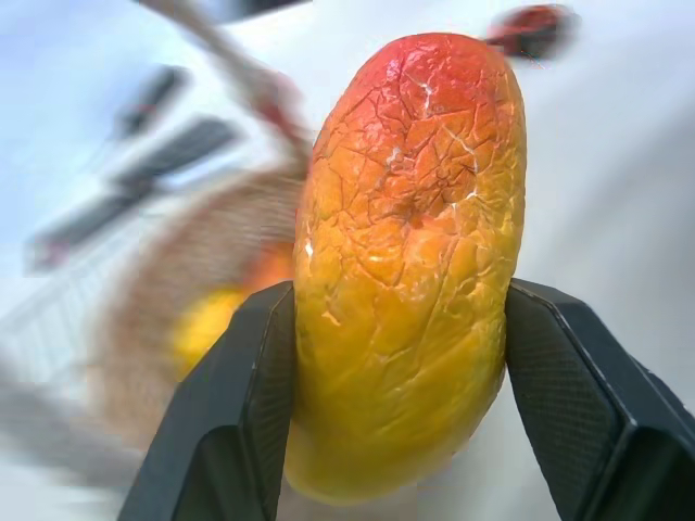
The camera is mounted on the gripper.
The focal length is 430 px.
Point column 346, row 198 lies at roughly 0.08 meters from the camera.
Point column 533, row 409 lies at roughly 0.08 meters from the camera.
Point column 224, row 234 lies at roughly 0.29 meters from the camera.
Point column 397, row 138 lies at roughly 0.08 meters from the camera.
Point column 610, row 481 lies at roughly 0.06 meters from the camera.
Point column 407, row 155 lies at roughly 0.08 meters from the camera.
